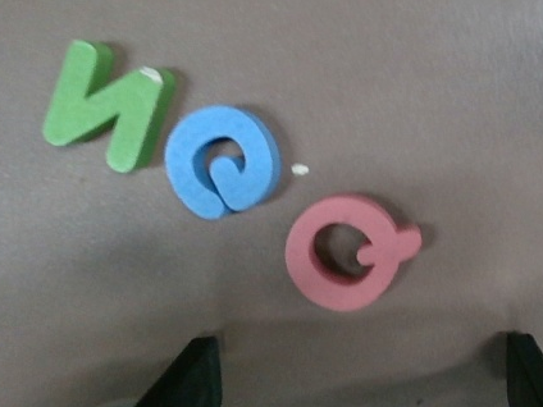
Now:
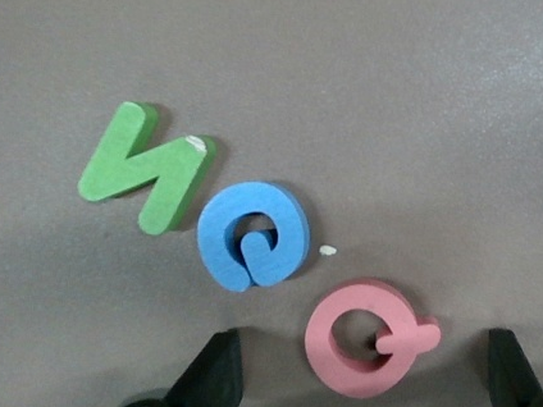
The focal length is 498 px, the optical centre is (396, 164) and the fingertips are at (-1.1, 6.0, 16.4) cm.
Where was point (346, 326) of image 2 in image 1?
[328, 244]
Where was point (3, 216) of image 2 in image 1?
out of view
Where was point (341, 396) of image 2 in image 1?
[330, 312]
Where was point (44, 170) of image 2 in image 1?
[6, 120]
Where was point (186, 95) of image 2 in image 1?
[138, 29]
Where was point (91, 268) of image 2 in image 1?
[73, 215]
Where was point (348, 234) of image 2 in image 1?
[319, 151]
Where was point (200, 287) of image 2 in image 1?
[179, 221]
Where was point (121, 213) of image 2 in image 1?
[90, 155]
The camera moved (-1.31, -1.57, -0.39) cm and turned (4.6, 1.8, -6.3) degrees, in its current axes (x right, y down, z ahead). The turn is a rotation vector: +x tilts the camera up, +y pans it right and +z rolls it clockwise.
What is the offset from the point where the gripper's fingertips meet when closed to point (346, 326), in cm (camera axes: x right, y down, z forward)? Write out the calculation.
Same point in image 1: (328, 244)
Lens distortion: small
Without the rotation = (328, 244) rotated by (-4.6, -1.8, 6.3) degrees = (300, 277)
Parallax in y = 277 − 326 = -49 px
Pixels from centre = 277 − 164 = 113 px
Depth = (focal length × move down − pixels from centre × move ahead) ÷ parallax = (498 × (-1.57) − 113 × (-0.39)) ÷ (-49) = (-781.86 − (-44.07)) ÷ (-49) = -737.79 ÷ (-49) = 15.1 cm
Right of the camera = (x − centre x) × depth ÷ focal length = (346 − 396) × 15.1 ÷ 498 = -1.5 cm
Down from the camera = (y − centre y) × depth ÷ focal length = (326 − 164) × 15.1 ÷ 498 = 4.9 cm
From the fingertips = (right, down, depth) − fingertips = (-1.5, 4.9, 15.1) − (-1.1, 6.0, 16.4) = (-0.4, -1.1, -1.3) cm
Between the fingers? maybe
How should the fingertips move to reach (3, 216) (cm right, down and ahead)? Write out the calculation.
Same point in image 1: out of view, so can't triangulate
Depth by eye ≈ 15.1 cm
Right of the camera ≈ -12.1 cm
Down from the camera ≈ 1.6 cm
From the fingertips = (right, down, depth) − fingertips = (-12.1, 1.6, 15.1) − (-1.1, 6.0, 16.4) = (-11.0, -4.4, -1.3) cm
Between the fingers? no
